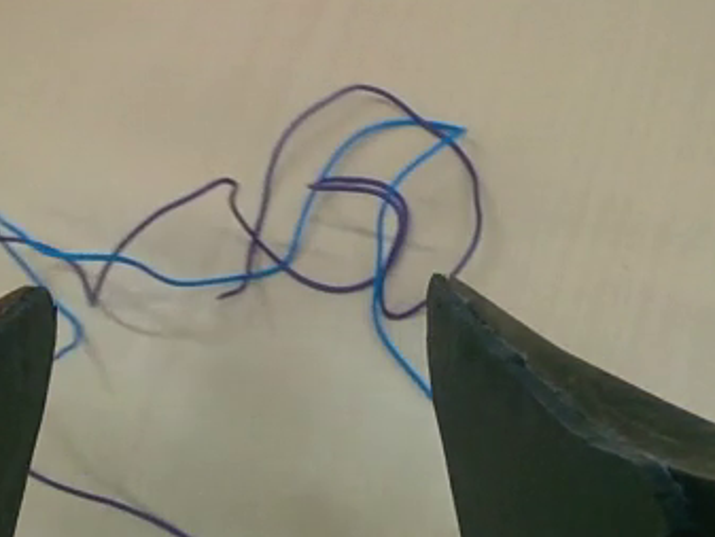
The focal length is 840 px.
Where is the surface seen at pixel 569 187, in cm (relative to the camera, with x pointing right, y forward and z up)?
(7.0, 28.5, 2.7)

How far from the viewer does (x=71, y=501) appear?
280mm

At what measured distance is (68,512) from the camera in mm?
278

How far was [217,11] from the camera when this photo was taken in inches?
13.28

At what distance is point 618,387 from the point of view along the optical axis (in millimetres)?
100

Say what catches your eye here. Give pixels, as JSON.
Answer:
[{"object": "dark purple cable", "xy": [359, 88]}, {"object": "blue cable", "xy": [387, 124]}]

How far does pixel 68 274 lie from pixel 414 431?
14.1cm

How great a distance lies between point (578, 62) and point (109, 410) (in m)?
0.20

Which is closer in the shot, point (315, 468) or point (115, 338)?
point (315, 468)

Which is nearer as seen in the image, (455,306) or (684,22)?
(455,306)

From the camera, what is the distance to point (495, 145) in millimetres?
295

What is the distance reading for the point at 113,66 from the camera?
0.34 m

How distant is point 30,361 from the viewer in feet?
0.43

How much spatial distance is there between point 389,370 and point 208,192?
0.313ft

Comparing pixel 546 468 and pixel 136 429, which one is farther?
pixel 136 429

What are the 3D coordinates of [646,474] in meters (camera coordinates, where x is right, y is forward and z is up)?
(0.023, 0.070, -0.016)

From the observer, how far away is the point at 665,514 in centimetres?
6.4

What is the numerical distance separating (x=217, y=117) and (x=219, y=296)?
0.07 meters
